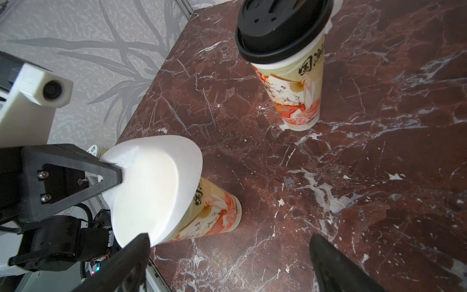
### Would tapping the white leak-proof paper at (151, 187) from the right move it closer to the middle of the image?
no

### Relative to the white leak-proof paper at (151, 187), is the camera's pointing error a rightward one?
yes

